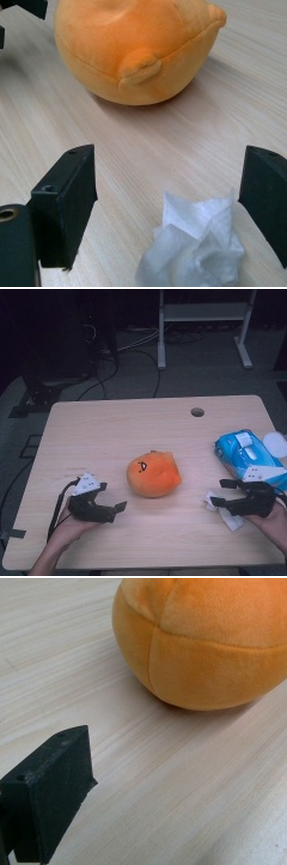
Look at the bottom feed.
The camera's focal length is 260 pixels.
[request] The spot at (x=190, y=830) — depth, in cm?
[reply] 13.5 centimeters
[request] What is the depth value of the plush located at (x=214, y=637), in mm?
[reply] 113 millimeters
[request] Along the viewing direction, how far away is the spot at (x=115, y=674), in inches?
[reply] 8.2 inches
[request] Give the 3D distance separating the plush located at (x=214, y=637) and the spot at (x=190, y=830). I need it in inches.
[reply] 3.9 inches
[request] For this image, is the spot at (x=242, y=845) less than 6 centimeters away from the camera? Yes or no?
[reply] no
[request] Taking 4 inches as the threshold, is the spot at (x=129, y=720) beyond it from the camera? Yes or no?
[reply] yes
